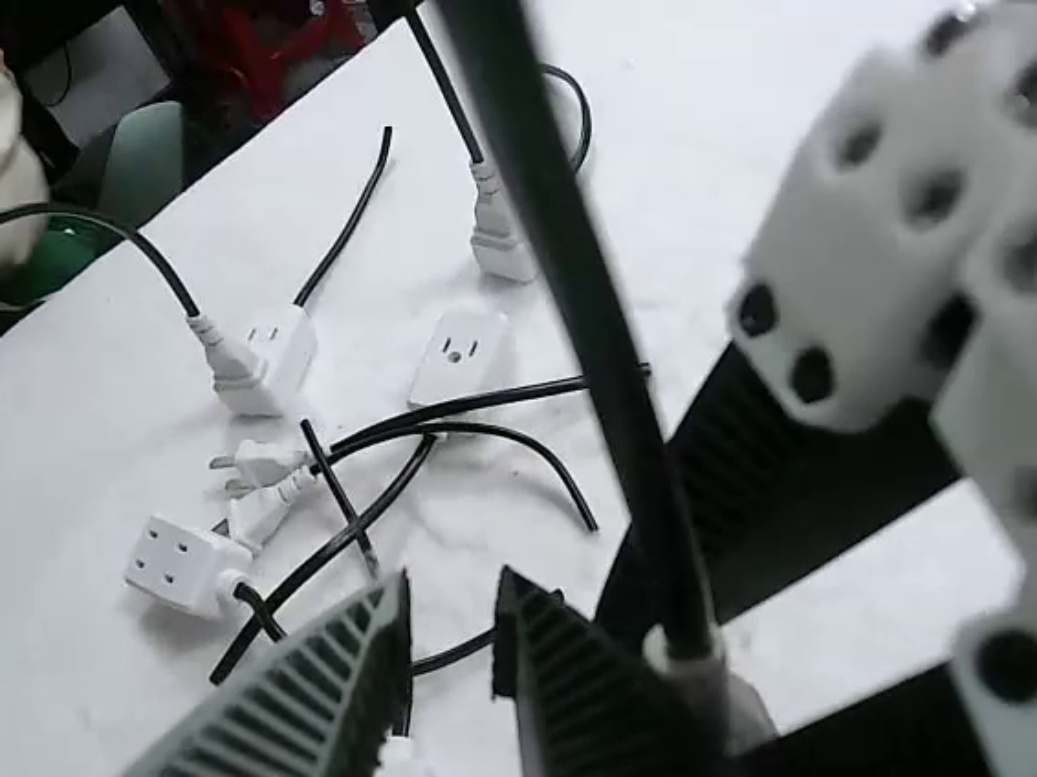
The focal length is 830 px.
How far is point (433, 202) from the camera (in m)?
0.357
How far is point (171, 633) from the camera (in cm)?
28.2
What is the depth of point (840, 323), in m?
0.062
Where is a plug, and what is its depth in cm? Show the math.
Location: (184, 567)
Opposite edges: (137, 541), (232, 588)
Apparent size = sqrt((232 - 137)^2 + (588 - 541)^2) = 106 px
Physical size ≈ 3.7 cm
Depth = focal length * physical size / apparent size = 830 * 3.7 / 106 = 29.0 cm
